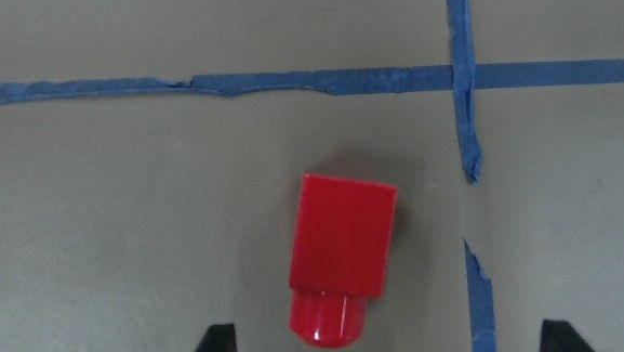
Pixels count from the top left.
### Estimate how far from the lens the red block @ 336,257 is.
16.2 cm.

### Quick one: lateral offset from the jaws to the red block @ 336,257?
Left 1.5 cm.

### What vertical correction in the tool frame aligns the tool tip with the red block @ 336,257?
Up 2.4 cm.

